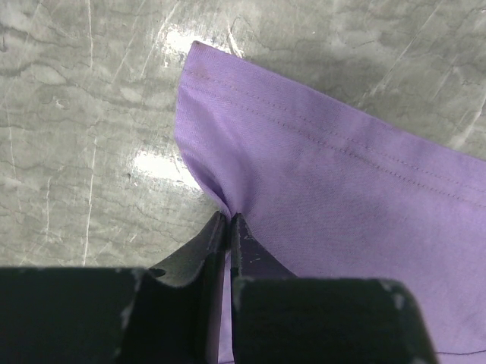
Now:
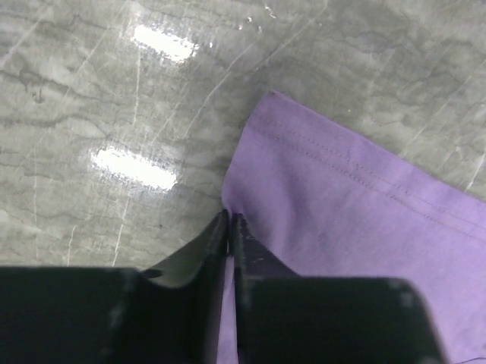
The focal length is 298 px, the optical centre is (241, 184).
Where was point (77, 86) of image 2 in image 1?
[35, 31]
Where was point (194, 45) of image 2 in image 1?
out of view
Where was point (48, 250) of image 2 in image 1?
[29, 203]
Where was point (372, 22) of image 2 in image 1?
out of view
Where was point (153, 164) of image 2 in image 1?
[114, 108]
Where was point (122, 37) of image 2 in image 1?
out of view
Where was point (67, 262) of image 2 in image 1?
[47, 216]
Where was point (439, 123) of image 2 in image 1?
[427, 40]
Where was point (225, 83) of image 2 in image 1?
[176, 14]
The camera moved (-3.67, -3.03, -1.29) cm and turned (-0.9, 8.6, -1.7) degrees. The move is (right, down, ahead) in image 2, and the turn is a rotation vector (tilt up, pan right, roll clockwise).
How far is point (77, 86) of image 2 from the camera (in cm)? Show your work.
Same point in image 1: (35, 31)
Lens distortion: small
Without the rotation = (35, 31) rotated by (0.9, -8.6, 1.7) degrees = (-36, -3)
Shift in x = -36 − 77 = -113 px
Pixels from centre = -36 − 241 = -277 px
Depth = (focal length × move right − pixels from centre × move ahead) / shift = (298 × (-3.67) − (-277) × (-1.29)) / (-113) = (-1093.66 − 357.33) / (-113) = -1450.99 / (-113) = 12.8 cm
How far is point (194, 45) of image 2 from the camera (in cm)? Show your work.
Same point in image 1: out of view, so can't triangulate
Depth by eye ≈ 12.5 cm
